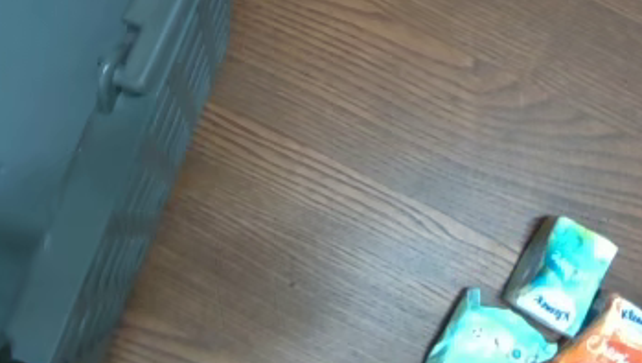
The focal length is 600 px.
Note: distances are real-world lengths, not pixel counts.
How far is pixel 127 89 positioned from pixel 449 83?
0.326 meters

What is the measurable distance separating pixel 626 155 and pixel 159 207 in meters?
0.358

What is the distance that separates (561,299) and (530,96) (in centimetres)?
15.8

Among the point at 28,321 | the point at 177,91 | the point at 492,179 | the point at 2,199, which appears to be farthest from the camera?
the point at 492,179

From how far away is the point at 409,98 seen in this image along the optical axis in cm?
46.1

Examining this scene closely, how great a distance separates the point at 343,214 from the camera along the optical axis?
0.449 metres

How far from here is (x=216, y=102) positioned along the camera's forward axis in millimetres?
453

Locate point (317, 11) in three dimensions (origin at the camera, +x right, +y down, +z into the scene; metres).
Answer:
(-0.003, -0.131, 0.465)

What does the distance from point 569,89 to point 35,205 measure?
0.408m

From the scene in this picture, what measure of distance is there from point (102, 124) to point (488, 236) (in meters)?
0.334

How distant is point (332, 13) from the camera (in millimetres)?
465

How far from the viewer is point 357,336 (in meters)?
0.440

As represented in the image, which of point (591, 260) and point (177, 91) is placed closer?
point (177, 91)

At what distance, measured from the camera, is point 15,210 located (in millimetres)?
418

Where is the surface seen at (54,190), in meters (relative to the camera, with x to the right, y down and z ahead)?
(-0.186, 0.006, 0.421)

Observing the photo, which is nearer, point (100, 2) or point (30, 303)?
point (30, 303)

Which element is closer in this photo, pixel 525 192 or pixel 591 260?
pixel 591 260

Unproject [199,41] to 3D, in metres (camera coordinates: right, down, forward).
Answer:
(-0.063, -0.073, 0.315)

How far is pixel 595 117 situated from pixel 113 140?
398 mm

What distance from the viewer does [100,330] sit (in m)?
0.365

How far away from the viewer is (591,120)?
1.530 ft

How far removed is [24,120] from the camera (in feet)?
1.393

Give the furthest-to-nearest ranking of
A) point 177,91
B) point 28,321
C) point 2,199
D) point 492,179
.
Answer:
point 492,179 > point 2,199 > point 177,91 > point 28,321
